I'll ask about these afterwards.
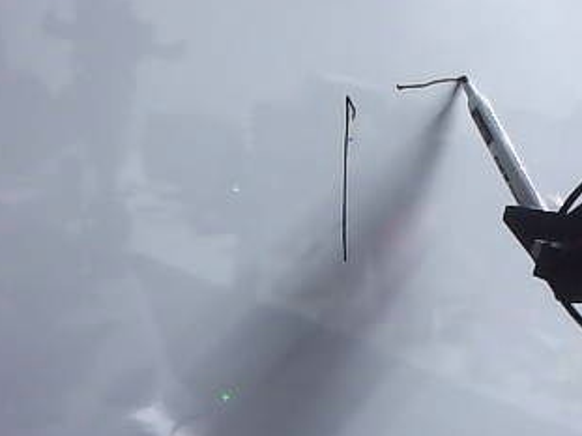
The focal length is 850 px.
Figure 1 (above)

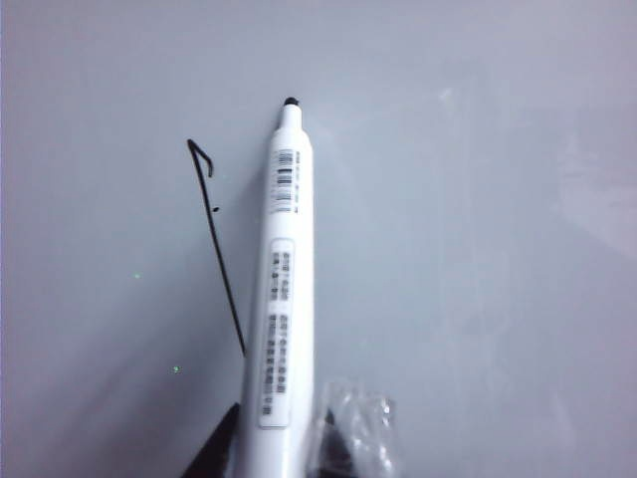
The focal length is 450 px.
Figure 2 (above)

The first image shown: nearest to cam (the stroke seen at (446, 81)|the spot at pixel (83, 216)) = the spot at pixel (83, 216)
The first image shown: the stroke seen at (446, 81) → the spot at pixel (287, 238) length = 16 centimeters
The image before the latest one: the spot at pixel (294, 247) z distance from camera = 50 centimeters
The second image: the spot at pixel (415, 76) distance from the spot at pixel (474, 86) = 2 centimeters
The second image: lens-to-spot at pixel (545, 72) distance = 17 centimeters
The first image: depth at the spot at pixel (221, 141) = 46 centimeters
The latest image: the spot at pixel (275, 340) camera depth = 10 centimeters
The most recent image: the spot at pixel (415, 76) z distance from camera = 17 centimeters
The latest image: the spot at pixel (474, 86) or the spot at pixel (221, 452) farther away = the spot at pixel (474, 86)
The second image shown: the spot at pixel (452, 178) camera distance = 17 centimeters
